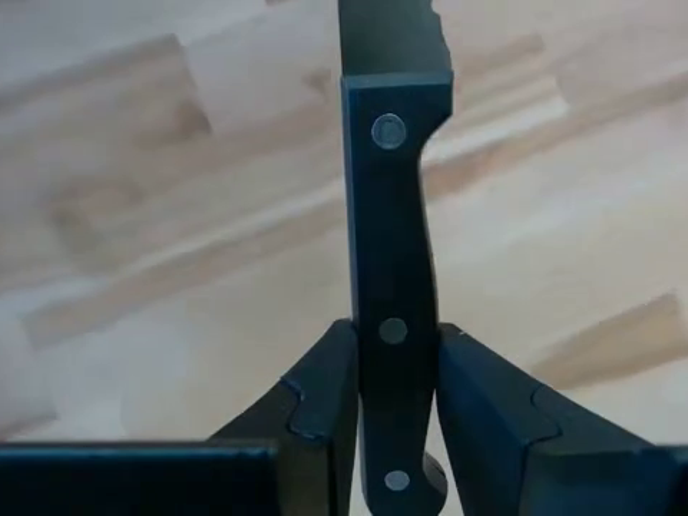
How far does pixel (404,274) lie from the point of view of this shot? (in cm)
9.1 cm
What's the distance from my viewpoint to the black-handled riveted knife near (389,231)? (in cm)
9.0 cm
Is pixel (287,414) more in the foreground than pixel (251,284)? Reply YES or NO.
YES
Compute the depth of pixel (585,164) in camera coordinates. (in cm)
21.4 cm
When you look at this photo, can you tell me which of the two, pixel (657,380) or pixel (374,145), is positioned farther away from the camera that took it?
pixel (657,380)
